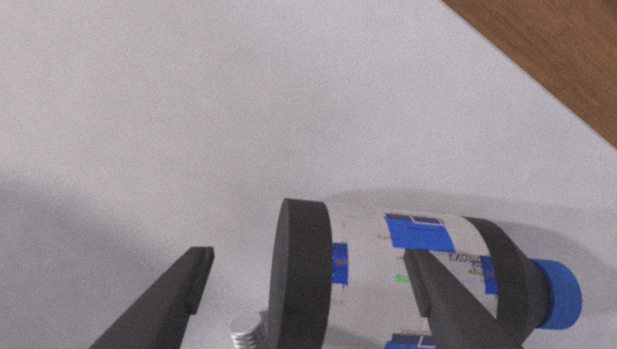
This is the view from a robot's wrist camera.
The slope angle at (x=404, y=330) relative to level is 3°.
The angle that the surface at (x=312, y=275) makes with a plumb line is 63°.
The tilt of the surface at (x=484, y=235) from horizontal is 68°.
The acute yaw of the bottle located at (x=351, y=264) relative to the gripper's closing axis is 8°.
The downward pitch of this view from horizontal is 74°.
